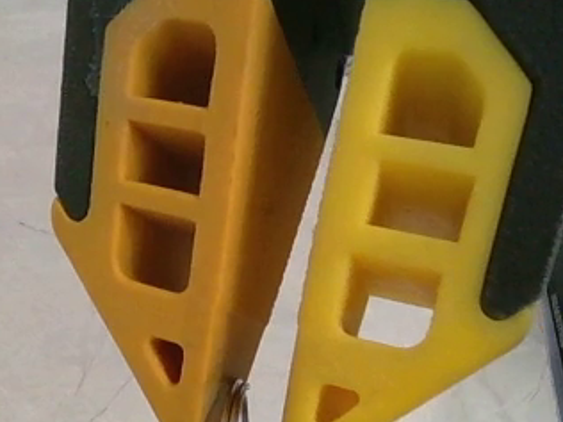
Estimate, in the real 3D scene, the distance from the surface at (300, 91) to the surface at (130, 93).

0.030 metres

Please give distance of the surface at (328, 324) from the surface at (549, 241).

0.026 metres

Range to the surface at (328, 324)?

0.084 metres

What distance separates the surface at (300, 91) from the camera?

0.109 metres

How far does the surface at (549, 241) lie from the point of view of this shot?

0.078 metres

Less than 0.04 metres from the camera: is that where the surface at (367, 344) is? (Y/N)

N

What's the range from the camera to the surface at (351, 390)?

0.087 metres

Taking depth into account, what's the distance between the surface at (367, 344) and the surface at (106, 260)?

0.036 metres

